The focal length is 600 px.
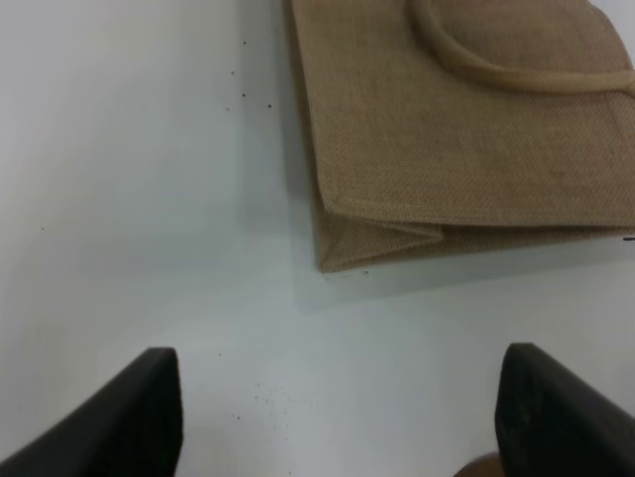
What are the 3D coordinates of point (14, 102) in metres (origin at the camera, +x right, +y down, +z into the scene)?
(-0.238, -0.105, 0.479)

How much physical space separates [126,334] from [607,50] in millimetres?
399

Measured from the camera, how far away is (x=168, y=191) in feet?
1.429

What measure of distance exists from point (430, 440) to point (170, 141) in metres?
0.281

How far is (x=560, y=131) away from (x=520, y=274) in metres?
0.108

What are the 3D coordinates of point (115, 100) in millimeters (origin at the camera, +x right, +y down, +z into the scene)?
(-159, -107, 480)

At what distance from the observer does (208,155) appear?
45.2cm

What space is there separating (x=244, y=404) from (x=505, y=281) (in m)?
0.185

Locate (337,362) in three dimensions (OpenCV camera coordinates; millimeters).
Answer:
(13, 77, 369)

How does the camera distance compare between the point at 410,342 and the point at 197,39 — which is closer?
the point at 410,342

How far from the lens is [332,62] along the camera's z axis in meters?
0.433

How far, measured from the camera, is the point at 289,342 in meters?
0.376

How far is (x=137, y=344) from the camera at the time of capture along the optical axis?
375 mm

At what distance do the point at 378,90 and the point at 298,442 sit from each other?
0.240 m

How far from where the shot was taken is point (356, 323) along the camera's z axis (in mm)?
383

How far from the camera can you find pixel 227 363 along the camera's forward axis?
36.9 cm

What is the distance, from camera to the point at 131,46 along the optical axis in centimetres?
51.2

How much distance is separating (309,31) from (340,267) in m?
0.178

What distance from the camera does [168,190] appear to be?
436mm

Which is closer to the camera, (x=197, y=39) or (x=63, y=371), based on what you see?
(x=63, y=371)
